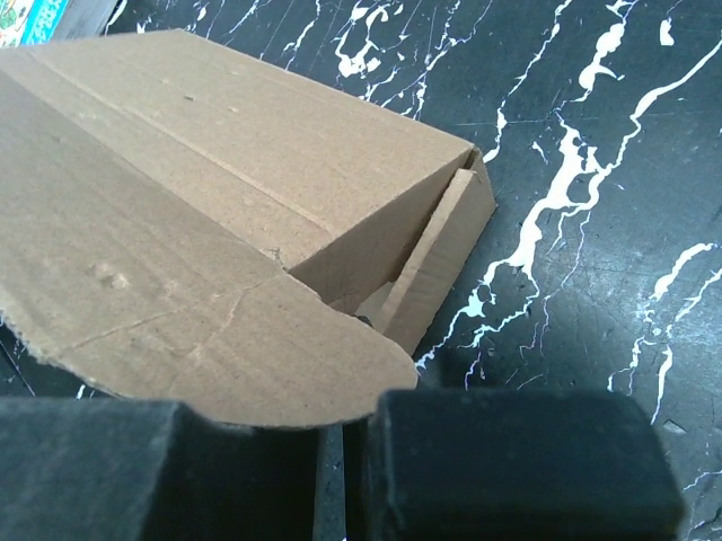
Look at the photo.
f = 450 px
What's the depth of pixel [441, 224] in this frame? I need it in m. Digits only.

0.160

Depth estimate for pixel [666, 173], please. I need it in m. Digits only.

0.169

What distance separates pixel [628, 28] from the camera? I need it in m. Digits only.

0.180

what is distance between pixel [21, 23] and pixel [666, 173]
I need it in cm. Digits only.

46.2

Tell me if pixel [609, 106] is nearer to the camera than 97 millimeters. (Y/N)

N

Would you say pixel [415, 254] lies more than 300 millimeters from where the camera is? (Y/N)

N

